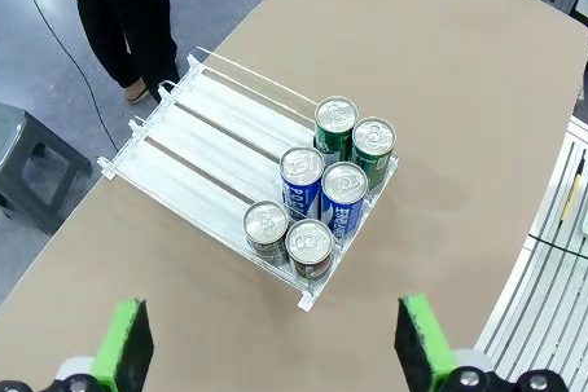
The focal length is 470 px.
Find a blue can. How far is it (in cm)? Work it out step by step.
Position in the image: (343, 180)
Opposite edges: (321, 200), (363, 200)
Size in pixels = 363 − 321 = 42 px
True size ≈ 4.6 cm
Depth = focal length × true size / size in pixels = 470 × 4.6 / 42 = 51.5 cm
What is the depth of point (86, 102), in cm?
188.2
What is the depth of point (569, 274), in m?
0.697
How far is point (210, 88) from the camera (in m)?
0.755
